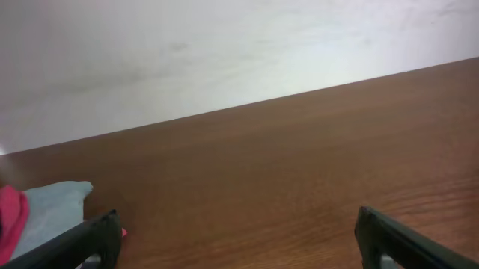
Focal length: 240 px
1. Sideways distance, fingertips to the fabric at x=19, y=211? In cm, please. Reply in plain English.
Lining my fingers up with the fabric at x=19, y=211 takes a sideways move of 27.5 centimetres left.
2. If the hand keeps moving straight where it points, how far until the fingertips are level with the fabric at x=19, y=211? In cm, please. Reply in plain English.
The approach-axis offset between the TCP and the fabric at x=19, y=211 is 15.5 centimetres.
